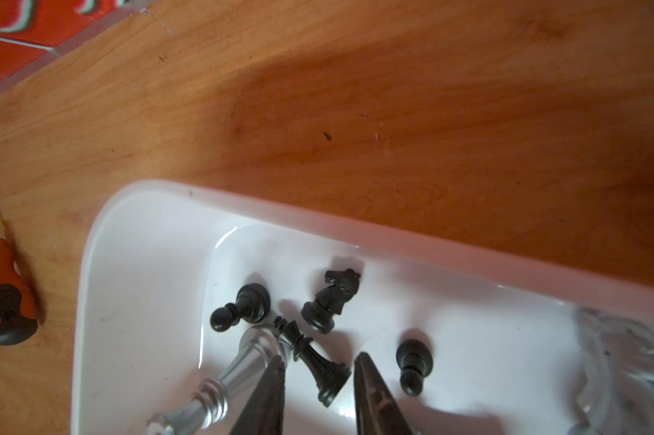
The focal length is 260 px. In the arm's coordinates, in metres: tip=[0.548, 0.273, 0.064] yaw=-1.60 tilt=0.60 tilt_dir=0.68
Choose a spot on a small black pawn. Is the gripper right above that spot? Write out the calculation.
Small black pawn: pixel (251, 308)
Spot straight below the gripper: (353, 328)
Offset right in the image ≈ -0.054 m
Offset up in the image ≈ 0.006 m
Image right, in the arm's axes = (cos(yaw), sin(yaw)) = (cos(-1.60), sin(-1.60)) = (-0.029, -1.000)
Image up, in the arm's axes = (-sin(yaw), cos(yaw)) = (1.000, -0.029)
Move = offset right × image right + offset up × image up = -0.054 × (-0.029, -1.000) + 0.006 × (1.000, -0.029) = (0.008, 0.054) m
Goal = tip + move = (0.548, 0.273) + (0.008, 0.054) = (0.556, 0.327) m
Distance to move = √(0.008² + 0.054²) = 0.055 m
Lined up (within 0.02 m)? 0.055 ≥ 0.02, so no
